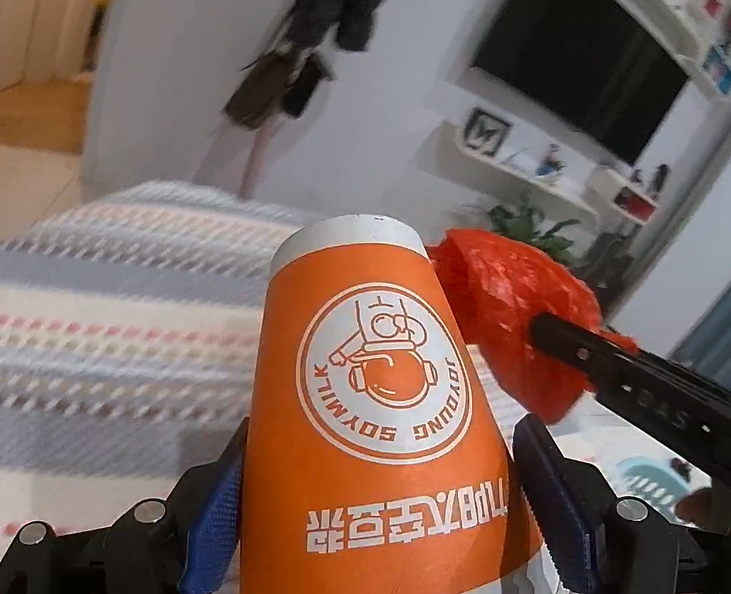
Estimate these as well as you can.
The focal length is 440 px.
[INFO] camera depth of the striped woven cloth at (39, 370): 197 millimeters
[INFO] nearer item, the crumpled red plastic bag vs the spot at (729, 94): the crumpled red plastic bag
